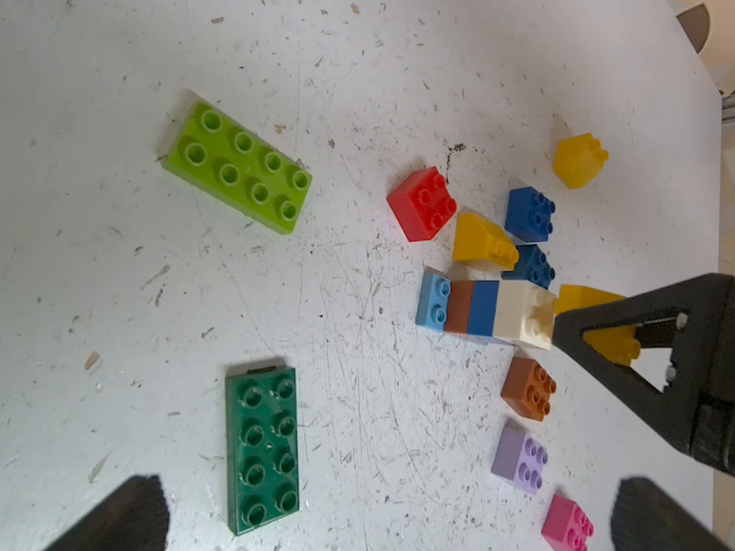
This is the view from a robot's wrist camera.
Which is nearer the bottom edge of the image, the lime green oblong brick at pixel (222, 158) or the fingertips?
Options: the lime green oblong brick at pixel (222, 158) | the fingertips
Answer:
the fingertips
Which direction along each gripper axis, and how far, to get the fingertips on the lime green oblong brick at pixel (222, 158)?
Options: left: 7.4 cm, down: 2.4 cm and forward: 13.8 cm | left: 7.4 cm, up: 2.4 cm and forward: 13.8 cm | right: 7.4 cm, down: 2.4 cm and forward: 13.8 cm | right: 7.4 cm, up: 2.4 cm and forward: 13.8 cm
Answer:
left: 7.4 cm, up: 2.4 cm and forward: 13.8 cm
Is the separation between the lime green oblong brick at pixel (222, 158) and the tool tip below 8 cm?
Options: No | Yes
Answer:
No
